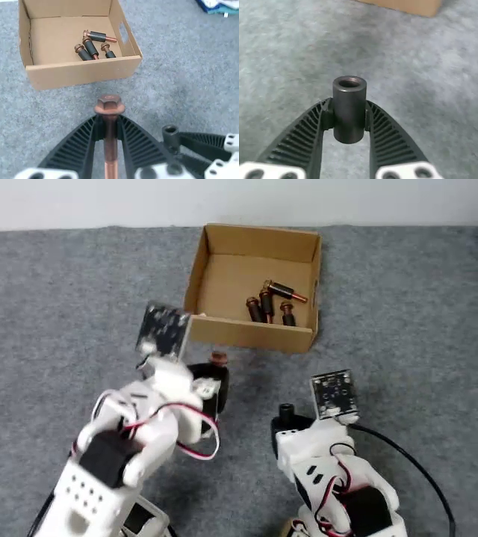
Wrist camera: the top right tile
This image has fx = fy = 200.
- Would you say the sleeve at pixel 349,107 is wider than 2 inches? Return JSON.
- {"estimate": false}
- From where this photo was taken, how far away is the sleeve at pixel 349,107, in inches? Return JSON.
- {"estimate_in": 4.4}
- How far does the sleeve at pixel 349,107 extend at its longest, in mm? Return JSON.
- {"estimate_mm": 41}
